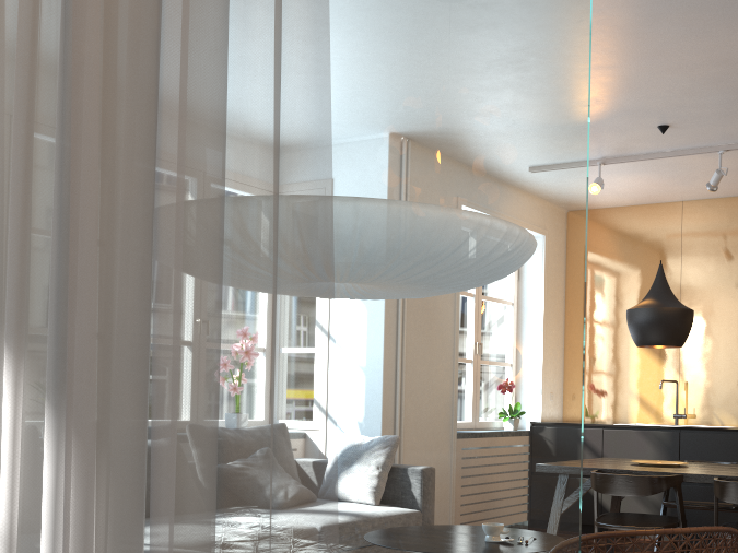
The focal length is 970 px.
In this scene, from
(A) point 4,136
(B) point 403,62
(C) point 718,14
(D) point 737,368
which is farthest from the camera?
(D) point 737,368

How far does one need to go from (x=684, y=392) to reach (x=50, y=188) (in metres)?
7.67

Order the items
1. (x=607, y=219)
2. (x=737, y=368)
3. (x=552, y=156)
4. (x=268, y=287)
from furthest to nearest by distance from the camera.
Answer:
1. (x=607, y=219)
2. (x=737, y=368)
3. (x=552, y=156)
4. (x=268, y=287)

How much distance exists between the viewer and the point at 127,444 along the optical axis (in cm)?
86

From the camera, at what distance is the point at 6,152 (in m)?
0.86

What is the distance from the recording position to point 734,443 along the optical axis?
273 inches

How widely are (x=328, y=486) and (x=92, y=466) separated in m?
0.31

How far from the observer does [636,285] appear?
27.1 feet

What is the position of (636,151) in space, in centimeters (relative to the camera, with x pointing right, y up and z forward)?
(184, 86, 664)

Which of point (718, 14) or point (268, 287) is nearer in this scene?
point (268, 287)

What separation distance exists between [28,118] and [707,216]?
7780 millimetres

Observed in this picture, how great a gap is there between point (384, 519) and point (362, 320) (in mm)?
431

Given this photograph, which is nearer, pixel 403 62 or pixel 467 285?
pixel 467 285

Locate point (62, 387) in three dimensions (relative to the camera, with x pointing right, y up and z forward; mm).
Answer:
(-283, -104, 916)

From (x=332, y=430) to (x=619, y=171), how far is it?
21.3ft

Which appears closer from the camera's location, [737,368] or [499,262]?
[499,262]

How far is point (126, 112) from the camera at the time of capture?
896mm

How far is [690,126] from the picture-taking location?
19.7ft

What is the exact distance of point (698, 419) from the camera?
307 inches

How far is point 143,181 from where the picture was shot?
91 cm

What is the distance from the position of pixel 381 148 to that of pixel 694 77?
3538 millimetres

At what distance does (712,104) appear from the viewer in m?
5.57

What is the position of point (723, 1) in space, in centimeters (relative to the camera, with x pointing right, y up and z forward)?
(152, 118, 420)
